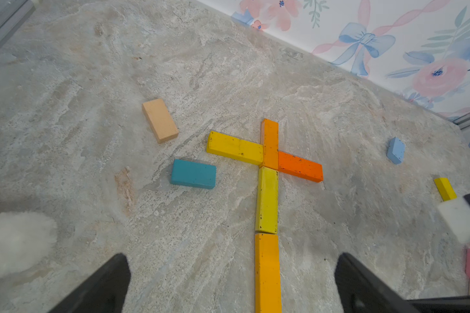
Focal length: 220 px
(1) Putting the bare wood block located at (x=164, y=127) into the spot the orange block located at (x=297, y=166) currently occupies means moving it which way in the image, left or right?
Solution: right
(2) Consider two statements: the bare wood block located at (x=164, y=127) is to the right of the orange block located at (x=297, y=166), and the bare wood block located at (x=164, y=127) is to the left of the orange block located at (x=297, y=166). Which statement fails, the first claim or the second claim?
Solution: the first claim
